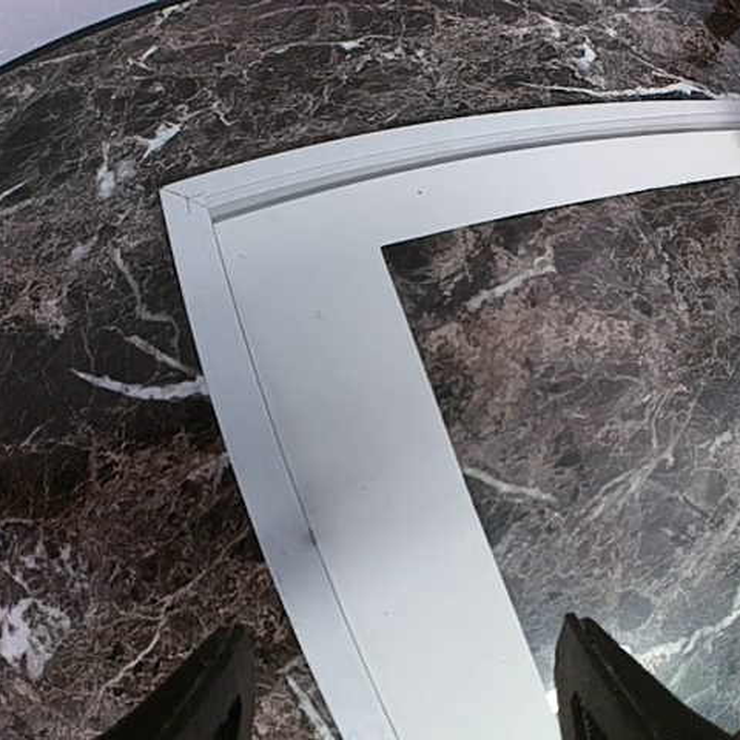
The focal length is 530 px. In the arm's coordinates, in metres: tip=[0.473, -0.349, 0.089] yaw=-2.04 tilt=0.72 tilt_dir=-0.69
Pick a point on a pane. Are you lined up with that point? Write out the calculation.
Pane: pixel (662, 370)
Where the gripper would land, going straight down: (368, 606)
Gap right in the image ≈ 0.120 m
Gap up in the image ≈ 0.080 m
Image right, in the arm's axes = (cos(yaw), sin(yaw)) = (cos(-2.04), sin(-2.04)) = (-0.452, -0.892)
Image up, in the arm's axes = (-sin(yaw), cos(yaw)) = (0.892, -0.452)
Move = gap right × image right + gap up × image up = 0.120 × (-0.452, -0.892) + 0.080 × (0.892, -0.452) = (0.017, -0.143) m
New position = tip + move = (0.473, -0.349) + (0.017, -0.143) = (0.490, -0.492) m
Length of the move = √(0.017² + (-0.143)²) = 0.144 m
Lined up (within 0.02 m)? 0.144 ≥ 0.02, so no
